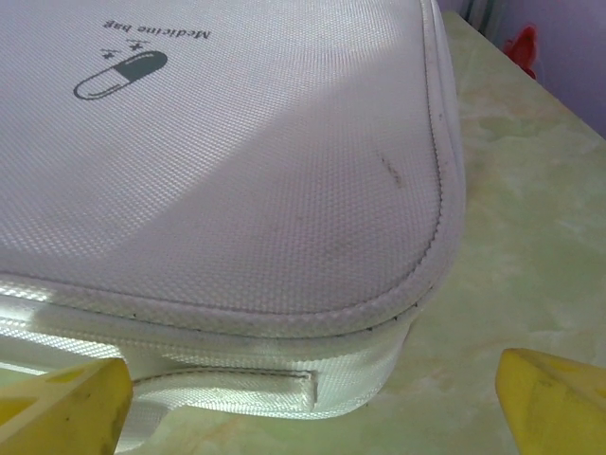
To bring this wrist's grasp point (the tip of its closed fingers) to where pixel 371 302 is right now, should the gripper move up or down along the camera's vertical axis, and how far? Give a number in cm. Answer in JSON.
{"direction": "up", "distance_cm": 2.1}

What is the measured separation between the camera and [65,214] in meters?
0.098

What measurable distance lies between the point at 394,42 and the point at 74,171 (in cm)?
13.0

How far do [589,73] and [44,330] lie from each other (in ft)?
1.323

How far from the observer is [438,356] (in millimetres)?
161

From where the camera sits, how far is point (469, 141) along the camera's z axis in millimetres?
255

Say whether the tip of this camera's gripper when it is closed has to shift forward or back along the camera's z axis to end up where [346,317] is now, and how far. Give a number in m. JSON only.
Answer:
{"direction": "back", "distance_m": 0.018}

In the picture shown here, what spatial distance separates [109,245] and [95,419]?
1.54 inches

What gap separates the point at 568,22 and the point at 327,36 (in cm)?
29.4

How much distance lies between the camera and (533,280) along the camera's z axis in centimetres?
18.4

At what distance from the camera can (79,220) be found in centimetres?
9.6

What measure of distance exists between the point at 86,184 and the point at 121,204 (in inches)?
0.63

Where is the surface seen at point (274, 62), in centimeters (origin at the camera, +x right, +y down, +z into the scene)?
(-1.3, -6.6, 14.6)

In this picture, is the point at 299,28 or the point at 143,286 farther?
the point at 299,28

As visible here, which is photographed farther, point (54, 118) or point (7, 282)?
point (54, 118)

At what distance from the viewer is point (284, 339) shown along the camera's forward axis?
7.6 cm

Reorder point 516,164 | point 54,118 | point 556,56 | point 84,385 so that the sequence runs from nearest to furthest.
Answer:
point 84,385
point 54,118
point 516,164
point 556,56

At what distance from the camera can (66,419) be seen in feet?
0.233

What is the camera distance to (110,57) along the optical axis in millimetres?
156

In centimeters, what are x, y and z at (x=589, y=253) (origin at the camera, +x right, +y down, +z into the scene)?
(15.0, 1.3, 19.2)

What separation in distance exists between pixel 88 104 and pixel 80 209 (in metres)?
0.057

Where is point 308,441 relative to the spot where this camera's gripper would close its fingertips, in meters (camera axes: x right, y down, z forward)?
(-0.001, 0.046, 0.049)

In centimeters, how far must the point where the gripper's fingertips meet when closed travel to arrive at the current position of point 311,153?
6.0

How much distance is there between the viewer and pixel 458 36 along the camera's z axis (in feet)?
1.196

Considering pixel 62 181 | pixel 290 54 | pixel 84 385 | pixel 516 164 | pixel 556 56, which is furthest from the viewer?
pixel 556 56

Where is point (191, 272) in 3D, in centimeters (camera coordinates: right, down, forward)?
(-2.6, 1.0, 8.2)
